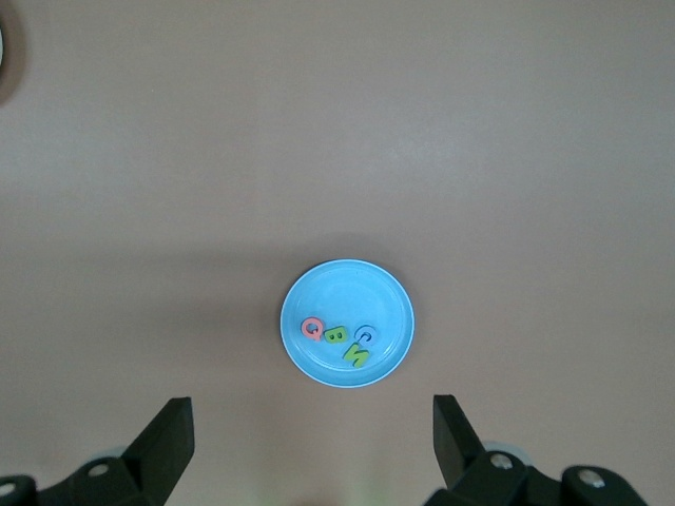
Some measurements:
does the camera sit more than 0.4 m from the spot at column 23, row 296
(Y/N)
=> Y
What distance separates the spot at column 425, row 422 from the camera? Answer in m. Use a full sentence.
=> The spot at column 425, row 422 appears at a camera distance of 0.653 m.
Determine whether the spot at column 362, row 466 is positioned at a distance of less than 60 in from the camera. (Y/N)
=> Y
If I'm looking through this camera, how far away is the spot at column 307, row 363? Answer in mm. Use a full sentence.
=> The spot at column 307, row 363 appears at a camera distance of 623 mm.
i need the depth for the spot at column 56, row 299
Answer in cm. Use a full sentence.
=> The camera sees the spot at column 56, row 299 at a depth of 62.6 cm.
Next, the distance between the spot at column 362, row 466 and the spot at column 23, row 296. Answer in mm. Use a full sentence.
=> A string stretched from the spot at column 362, row 466 to the spot at column 23, row 296 would measure 599 mm.
